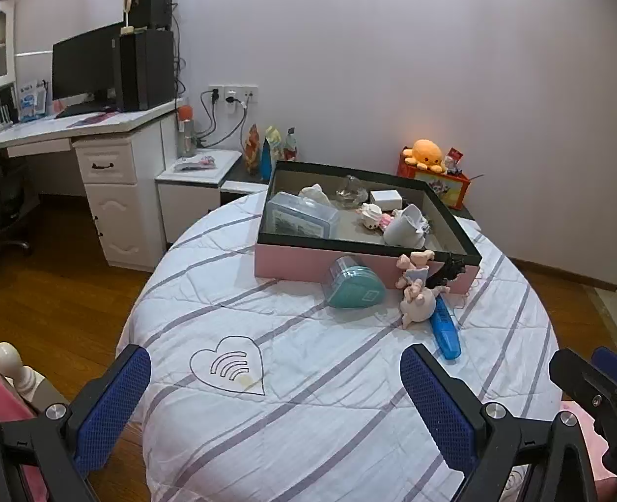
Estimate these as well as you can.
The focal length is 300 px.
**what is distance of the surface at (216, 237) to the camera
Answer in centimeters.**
Roughly 40.0 centimeters

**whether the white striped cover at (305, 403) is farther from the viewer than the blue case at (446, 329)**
No

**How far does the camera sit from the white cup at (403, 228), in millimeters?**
Roughly 398 millimeters

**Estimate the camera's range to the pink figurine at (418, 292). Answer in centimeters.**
Roughly 30.2 centimeters

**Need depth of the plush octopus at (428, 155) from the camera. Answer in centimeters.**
Roughly 124.0 centimeters

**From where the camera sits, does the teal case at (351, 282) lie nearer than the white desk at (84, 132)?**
Yes

